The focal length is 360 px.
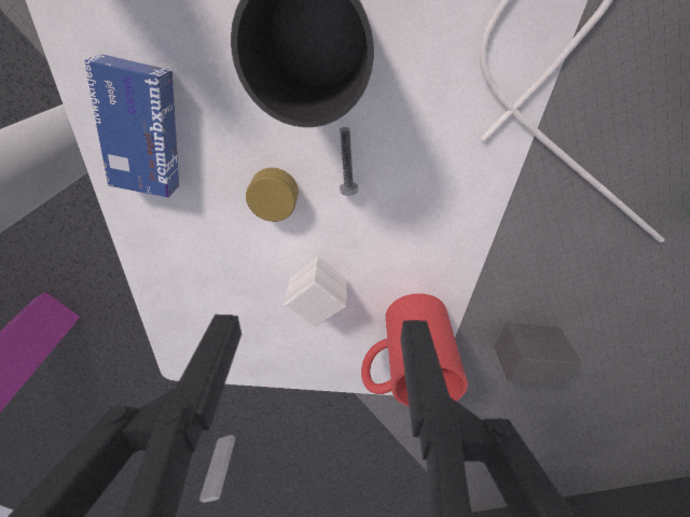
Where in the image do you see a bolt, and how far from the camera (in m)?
(347, 164), 0.286 m

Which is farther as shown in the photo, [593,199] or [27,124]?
[27,124]

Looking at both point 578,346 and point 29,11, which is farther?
point 578,346

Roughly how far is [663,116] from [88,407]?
288.8 centimetres

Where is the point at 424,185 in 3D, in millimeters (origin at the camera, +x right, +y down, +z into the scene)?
(67, -62, 307)

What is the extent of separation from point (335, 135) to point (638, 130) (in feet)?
0.758

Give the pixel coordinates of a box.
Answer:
(135, 124)

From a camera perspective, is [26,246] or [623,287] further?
[26,246]

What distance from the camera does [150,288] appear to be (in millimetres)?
385

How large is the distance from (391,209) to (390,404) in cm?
30.9

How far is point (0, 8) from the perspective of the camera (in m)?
0.240

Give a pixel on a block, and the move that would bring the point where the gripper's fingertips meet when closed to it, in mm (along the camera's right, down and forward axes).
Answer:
[316,292], offset (-17, 5, 190)

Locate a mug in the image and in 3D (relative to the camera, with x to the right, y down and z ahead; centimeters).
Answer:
(303,57), at (-2.8, -13.8, 24.9)

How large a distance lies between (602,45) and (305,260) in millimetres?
280

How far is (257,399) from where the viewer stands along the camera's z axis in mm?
2153

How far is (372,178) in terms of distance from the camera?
304 mm

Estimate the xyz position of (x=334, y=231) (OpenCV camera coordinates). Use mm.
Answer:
(-9, -25, 337)

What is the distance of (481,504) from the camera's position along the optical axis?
706 mm

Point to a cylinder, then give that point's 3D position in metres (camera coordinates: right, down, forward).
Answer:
[272, 194], at (-0.059, -0.052, 0.292)

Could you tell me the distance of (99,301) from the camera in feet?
5.571

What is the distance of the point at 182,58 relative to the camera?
254 mm

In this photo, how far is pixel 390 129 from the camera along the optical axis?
11.03 inches
